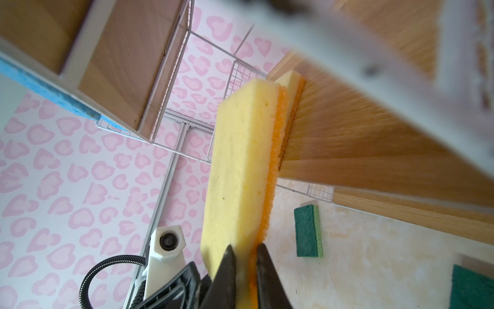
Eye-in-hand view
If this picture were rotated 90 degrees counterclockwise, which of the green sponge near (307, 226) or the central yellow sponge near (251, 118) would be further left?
the central yellow sponge
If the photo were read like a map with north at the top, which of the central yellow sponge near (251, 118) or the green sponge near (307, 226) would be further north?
the central yellow sponge
